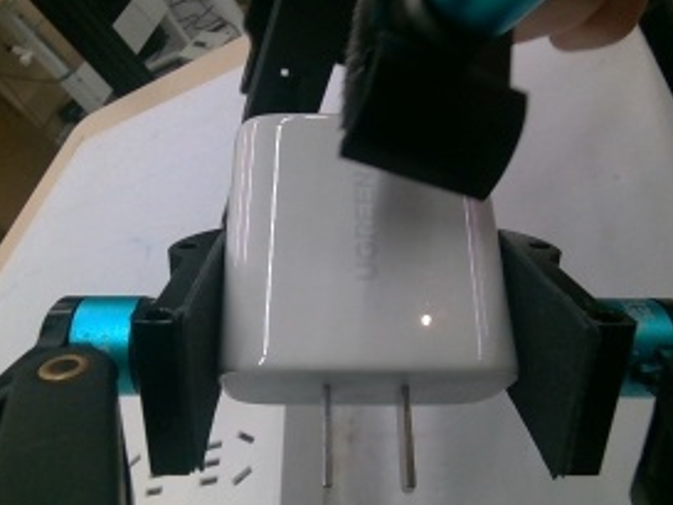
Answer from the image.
The distance from the camera to the white two-prong USB charger at <361, 254> is 9.2 cm.
The distance from the white two-prong USB charger at <361, 254> to the point at <454, 176> is 2.0 cm.
The estimated depth of the point at <568, 77> from the camera is 27.9 cm.
The estimated depth of the point at <200, 35> from the camera is 215.1 cm.
The range from the camera to the point at <526, 493> is 16.3 cm.
From the look of it, the point at <454, 176> is 8.8 cm from the camera.
